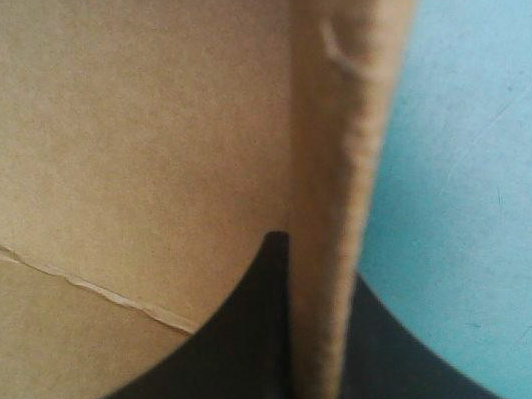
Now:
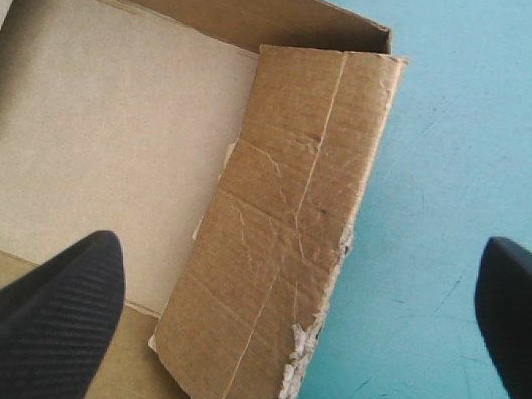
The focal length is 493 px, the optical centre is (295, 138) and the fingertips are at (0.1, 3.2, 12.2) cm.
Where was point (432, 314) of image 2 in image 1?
[518, 341]
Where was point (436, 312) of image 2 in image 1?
[523, 338]
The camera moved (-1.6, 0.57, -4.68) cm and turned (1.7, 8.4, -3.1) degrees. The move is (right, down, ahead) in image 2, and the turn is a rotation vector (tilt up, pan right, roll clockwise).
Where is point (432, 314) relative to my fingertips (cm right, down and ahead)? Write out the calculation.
In image 1: (518, 341)
Lens distortion: small
With the camera's turn undone = (518, 341) rotated by (-1.7, -8.4, 3.1) degrees = (427, 357)
Disparity in y = 357 - 314 = 43 px
Pixels from centre = 357 - 138 = 219 px
Depth = (focal length * move down - pixels from centre * move ahead) / disparity = (493 * 0.57 - 219 * (-4.68)) / 43 = (281.01 - (-1024.92)) / 43 = 1305.93 / 43 = 30.4 cm
Right of the camera = (x - centre x) * depth / focal length = (432 - 295) * 30.4 / 493 = 8.4 cm
Down from the camera = (y - centre y) * depth / focal length = (314 - 138) * 30.4 / 493 = 10.9 cm
Offset = (right, down, depth) - fingertips = (8.4, 10.9, 30.4) - (0.1, 3.2, 12.2) = (8.3, 7.7, 18.2) cm
Between the fingers? no
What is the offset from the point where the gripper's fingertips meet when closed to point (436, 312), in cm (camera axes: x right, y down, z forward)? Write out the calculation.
In image 1: (523, 338)
Lens distortion: small
With the camera's turn undone = (523, 338) rotated by (-1.7, -8.4, 3.1) degrees = (432, 354)
Disparity in y = 354 - 312 = 42 px
Pixels from centre = 354 - 138 = 216 px
Depth = (focal length * move down - pixels from centre * move ahead) / disparity = (493 * 0.57 - 216 * (-4.68)) / 42 = (281.01 - (-1010.88)) / 42 = 1291.89 / 42 = 30.8 cm
Right of the camera ≈ 8.7 cm
Down from the camera ≈ 10.7 cm
Offset = (right, down, depth) - fingertips = (8.7, 10.7, 30.8) - (0.1, 3.2, 12.2) = (8.6, 7.5, 18.6) cm
Between the fingers? no
